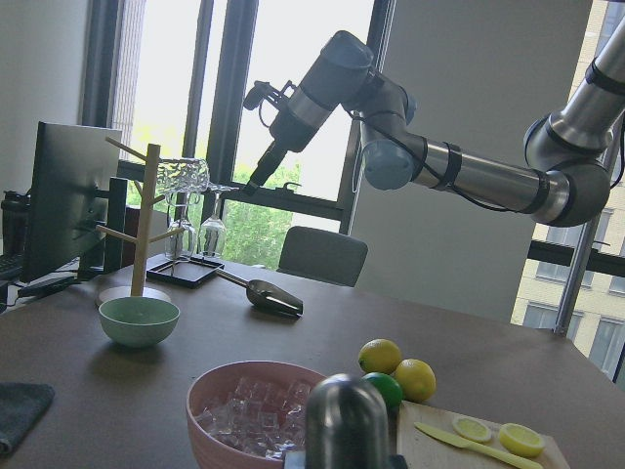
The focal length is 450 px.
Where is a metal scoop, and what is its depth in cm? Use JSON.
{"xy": [264, 293], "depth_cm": 107.8}
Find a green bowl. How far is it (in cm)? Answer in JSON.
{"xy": [140, 331], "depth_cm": 74.1}
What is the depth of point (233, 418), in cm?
52.8
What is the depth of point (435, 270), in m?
2.42
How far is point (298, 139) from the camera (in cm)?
75.4
